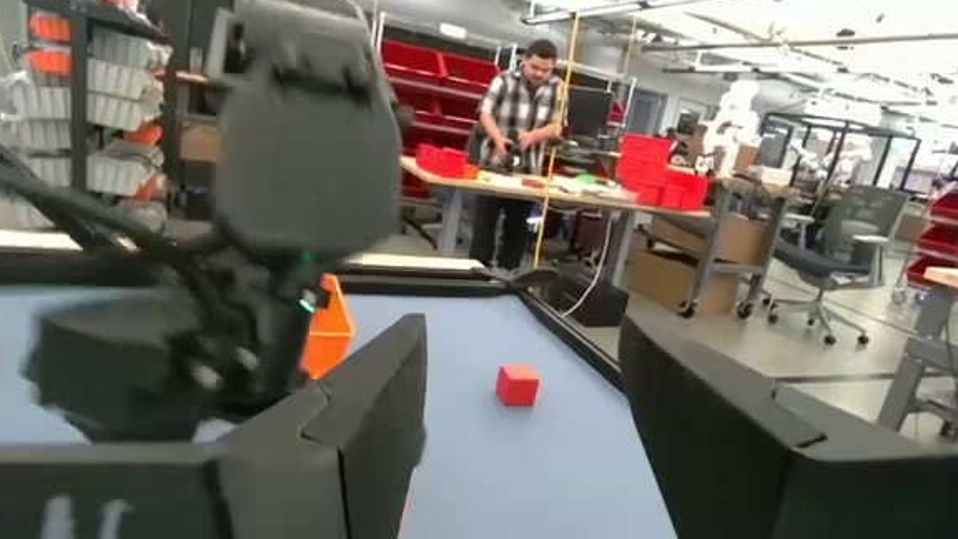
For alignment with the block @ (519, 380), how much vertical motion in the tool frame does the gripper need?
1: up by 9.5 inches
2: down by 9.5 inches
2
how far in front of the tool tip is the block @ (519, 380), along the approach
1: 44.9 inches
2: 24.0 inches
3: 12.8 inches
3
